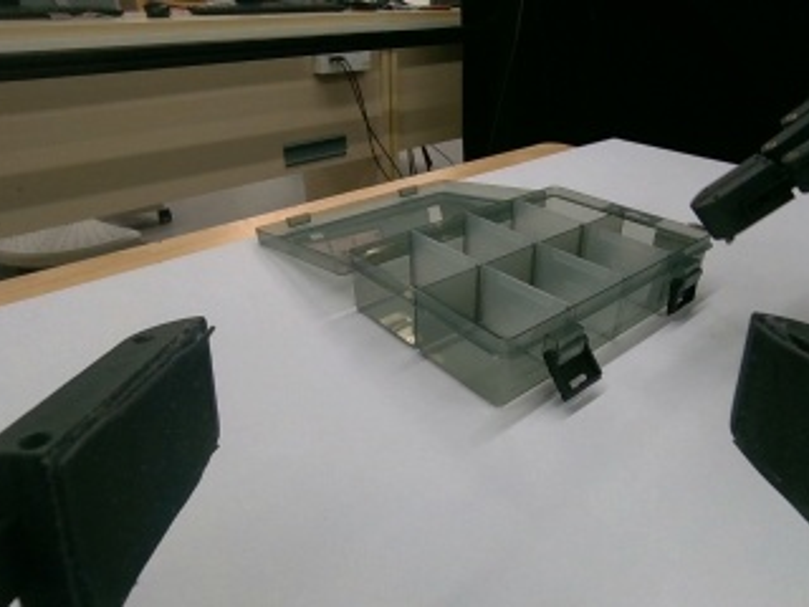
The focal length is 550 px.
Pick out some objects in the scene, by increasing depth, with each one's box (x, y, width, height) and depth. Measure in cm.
clear plastic compartment box: [258, 182, 452, 223]; 29.3 cm
white power outlet: [313, 51, 59, 25]; 152.3 cm

